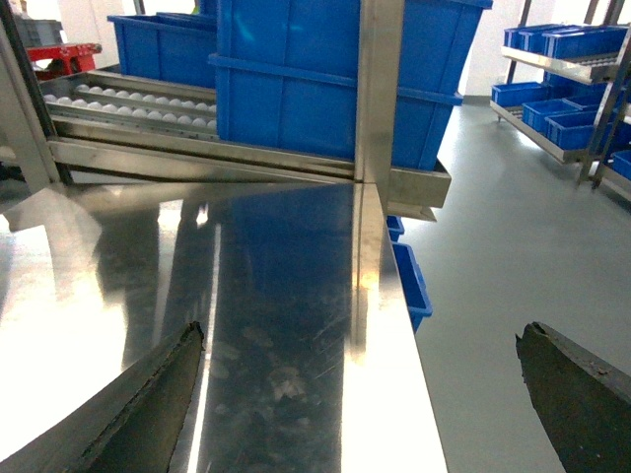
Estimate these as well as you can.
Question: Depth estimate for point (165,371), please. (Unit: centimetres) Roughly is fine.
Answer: ~8 centimetres

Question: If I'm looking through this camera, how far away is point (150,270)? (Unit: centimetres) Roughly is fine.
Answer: ~50 centimetres

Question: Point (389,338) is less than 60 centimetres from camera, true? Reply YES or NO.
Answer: YES

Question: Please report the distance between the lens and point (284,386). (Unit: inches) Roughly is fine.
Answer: ~13 inches

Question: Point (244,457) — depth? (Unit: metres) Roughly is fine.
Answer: ~0.29 metres

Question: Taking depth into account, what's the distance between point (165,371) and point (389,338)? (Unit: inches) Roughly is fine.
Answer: ~13 inches

